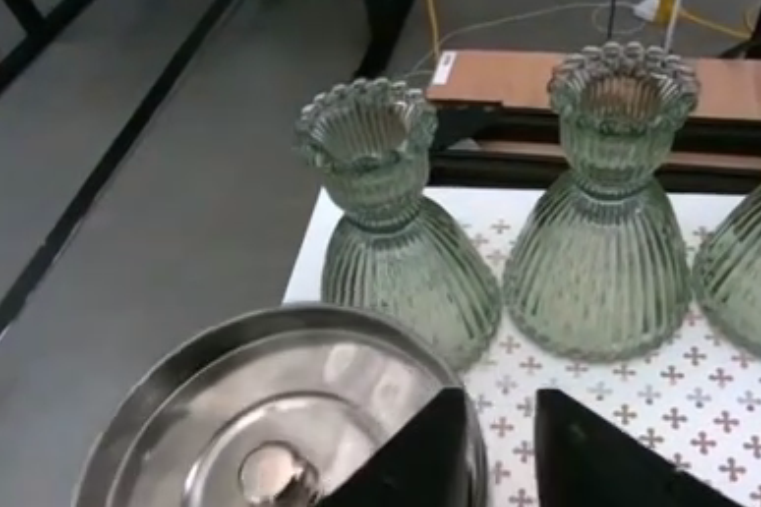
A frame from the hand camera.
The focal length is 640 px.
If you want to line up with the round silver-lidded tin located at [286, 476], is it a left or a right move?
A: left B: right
A
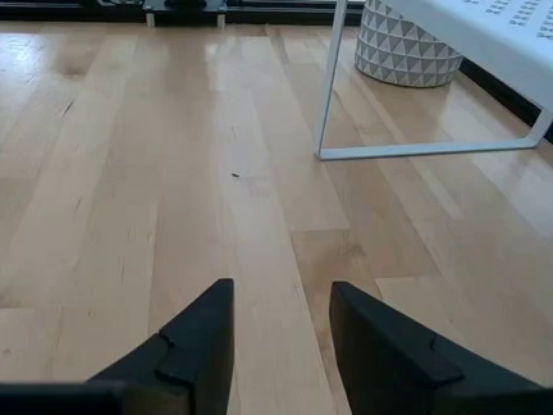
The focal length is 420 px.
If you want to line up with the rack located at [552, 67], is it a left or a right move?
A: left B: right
B
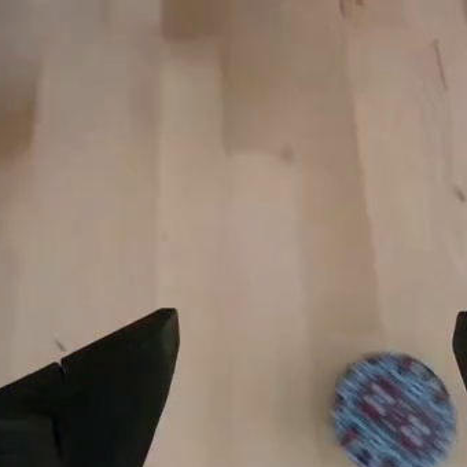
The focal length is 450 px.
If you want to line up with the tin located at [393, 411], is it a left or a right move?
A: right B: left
A
